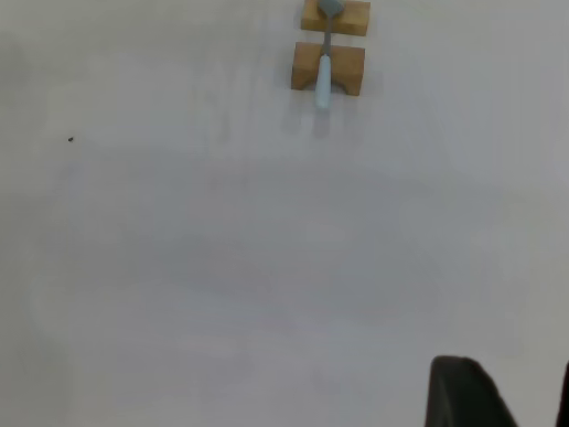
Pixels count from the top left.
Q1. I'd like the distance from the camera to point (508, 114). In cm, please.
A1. Its depth is about 59 centimeters.

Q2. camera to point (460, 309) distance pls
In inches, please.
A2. It's 19 inches away.

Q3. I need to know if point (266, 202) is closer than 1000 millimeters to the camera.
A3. yes

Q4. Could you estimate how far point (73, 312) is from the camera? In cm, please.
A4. 48 centimeters, roughly.

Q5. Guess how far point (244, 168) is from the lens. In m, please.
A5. I'd say 0.55 meters.

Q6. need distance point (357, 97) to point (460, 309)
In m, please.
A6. It comes to 0.20 meters.

